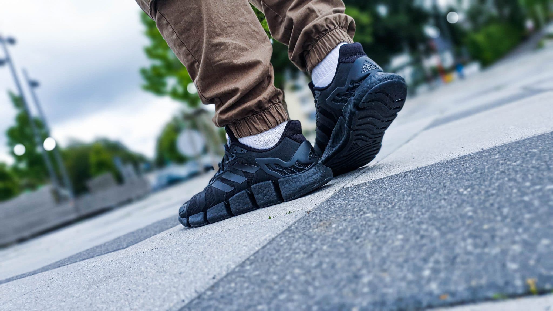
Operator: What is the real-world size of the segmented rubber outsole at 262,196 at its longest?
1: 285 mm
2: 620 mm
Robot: 1
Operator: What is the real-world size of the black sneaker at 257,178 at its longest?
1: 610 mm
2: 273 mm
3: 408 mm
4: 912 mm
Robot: 2
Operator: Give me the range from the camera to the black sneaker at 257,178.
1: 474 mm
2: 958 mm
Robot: 2
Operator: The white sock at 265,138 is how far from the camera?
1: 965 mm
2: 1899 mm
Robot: 1
